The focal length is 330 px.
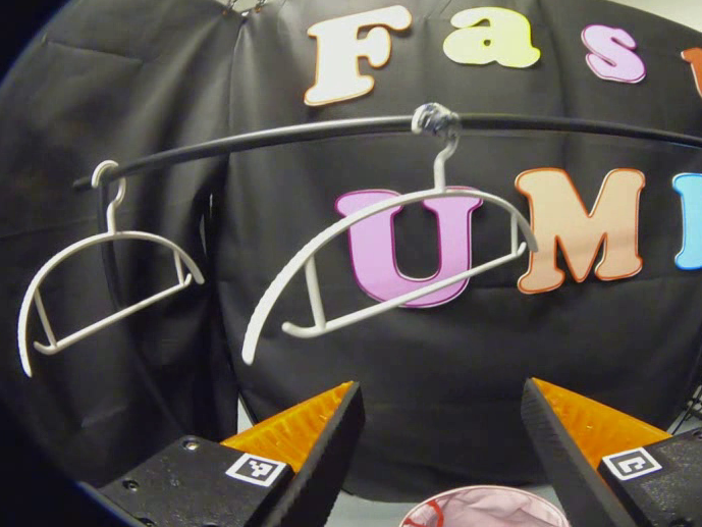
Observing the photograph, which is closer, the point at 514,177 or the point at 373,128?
the point at 373,128

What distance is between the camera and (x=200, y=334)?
69.4cm

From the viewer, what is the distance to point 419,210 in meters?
0.619

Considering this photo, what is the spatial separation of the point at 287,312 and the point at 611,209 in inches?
29.80

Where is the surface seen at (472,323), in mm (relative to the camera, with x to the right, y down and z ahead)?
(243, 143, 620)

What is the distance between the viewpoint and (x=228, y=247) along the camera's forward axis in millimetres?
756

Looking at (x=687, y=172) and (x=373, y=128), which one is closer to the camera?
(x=373, y=128)

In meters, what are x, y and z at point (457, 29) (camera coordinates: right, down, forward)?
(0.205, -0.634, 0.551)

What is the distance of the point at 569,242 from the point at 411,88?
51.4cm

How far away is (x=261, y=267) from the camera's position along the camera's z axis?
2.428ft

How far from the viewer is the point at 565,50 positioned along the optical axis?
0.475m

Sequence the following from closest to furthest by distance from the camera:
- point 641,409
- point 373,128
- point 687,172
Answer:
point 373,128 < point 687,172 < point 641,409

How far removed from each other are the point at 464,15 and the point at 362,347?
924 millimetres

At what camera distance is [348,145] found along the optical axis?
0.661m

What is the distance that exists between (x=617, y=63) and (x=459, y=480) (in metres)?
1.317

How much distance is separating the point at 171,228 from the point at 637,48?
1229 millimetres

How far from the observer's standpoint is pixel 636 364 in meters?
0.541

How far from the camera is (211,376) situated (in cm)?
70.4

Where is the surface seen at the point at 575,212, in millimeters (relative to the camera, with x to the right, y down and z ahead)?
(448, -118, 536)

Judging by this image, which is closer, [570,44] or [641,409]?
[570,44]

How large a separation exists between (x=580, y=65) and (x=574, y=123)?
1.696 ft

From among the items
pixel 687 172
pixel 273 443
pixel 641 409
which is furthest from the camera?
pixel 641 409

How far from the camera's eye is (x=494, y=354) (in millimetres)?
617
